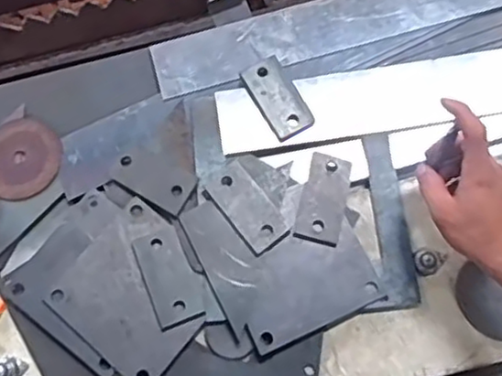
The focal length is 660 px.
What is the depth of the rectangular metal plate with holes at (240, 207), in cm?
74.0
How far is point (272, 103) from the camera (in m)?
0.787
